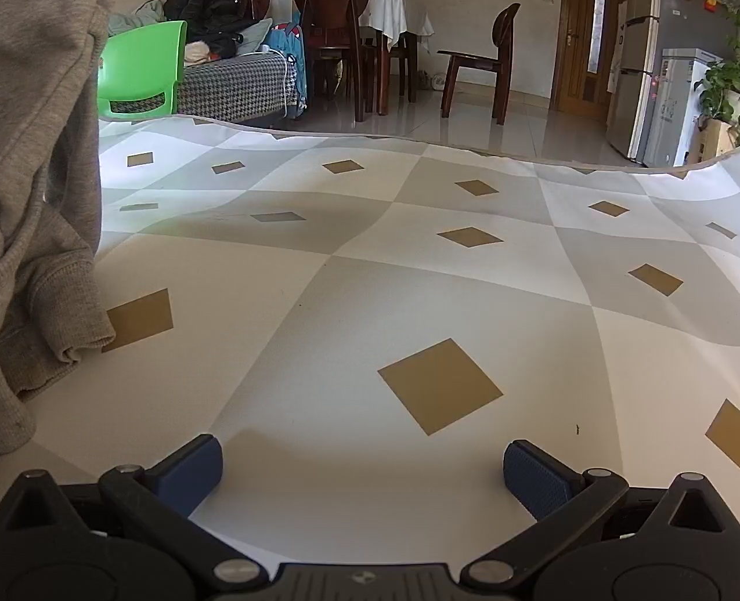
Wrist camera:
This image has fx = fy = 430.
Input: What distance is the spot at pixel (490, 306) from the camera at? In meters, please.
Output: 0.240 m
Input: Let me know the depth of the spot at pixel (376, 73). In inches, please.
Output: 88.0 in
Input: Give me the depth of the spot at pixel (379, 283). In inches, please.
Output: 10.0 in
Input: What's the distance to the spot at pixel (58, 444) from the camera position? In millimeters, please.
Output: 145 mm
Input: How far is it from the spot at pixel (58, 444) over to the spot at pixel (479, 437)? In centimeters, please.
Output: 18.0 cm
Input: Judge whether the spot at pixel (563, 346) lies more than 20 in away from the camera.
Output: Nope
